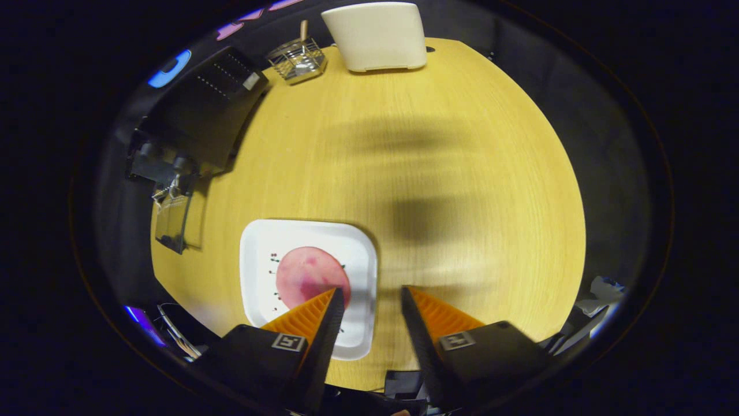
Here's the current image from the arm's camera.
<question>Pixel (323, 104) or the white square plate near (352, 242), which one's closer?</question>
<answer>the white square plate near (352, 242)</answer>
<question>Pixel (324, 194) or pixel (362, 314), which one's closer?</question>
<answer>pixel (362, 314)</answer>
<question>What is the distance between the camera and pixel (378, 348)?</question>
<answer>~6.0 inches</answer>
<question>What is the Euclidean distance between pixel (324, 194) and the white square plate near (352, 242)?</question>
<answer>~2.5 inches</answer>
